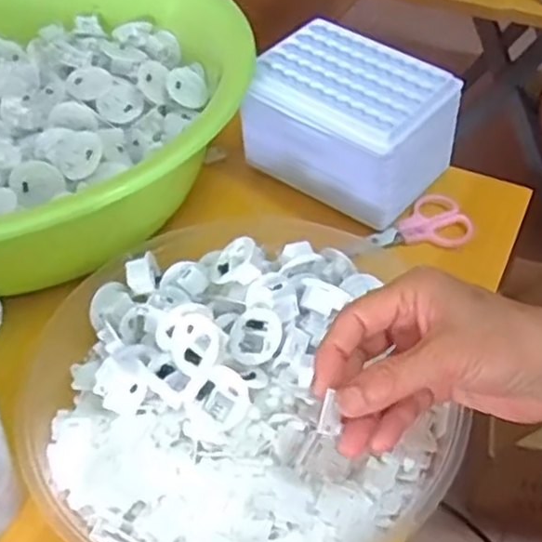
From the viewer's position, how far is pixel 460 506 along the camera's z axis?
0.864m

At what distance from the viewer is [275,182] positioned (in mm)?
535

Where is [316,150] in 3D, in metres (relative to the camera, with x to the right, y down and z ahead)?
(0.032, -0.084, 0.484)

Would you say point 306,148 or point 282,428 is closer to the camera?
point 282,428

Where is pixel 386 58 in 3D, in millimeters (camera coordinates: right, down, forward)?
(82, -150, 489)

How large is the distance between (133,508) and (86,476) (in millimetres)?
30

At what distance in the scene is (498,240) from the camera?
1.877 ft

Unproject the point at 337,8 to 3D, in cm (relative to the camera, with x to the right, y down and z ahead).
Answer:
(13.1, -51.6, 137.2)

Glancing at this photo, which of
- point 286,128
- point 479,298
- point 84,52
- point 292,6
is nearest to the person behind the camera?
point 479,298

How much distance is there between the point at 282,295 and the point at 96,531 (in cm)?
15.6

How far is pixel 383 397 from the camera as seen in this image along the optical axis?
0.315m

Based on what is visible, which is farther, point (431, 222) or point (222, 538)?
point (431, 222)

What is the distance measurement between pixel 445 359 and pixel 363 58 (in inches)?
10.50

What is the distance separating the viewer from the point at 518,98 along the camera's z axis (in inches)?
36.71

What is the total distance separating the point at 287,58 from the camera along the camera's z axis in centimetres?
49.7

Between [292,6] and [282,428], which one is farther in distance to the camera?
[292,6]

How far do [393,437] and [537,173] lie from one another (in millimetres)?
814

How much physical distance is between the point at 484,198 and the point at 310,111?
0.178 metres

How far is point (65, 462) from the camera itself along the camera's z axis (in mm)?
365

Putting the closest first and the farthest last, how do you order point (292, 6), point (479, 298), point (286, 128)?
point (479, 298) < point (286, 128) < point (292, 6)

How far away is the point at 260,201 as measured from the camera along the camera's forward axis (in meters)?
0.532

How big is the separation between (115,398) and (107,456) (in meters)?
0.032

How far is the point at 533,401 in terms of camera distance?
0.312 meters
